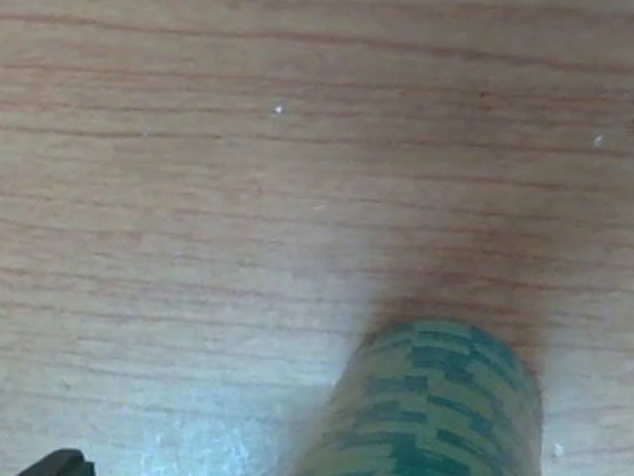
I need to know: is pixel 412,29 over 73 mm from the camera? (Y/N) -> Y
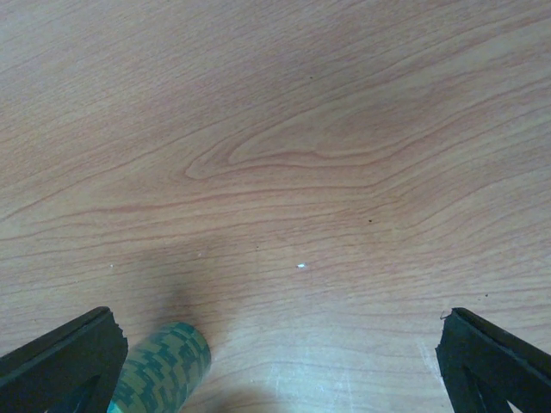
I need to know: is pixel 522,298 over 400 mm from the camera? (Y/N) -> N
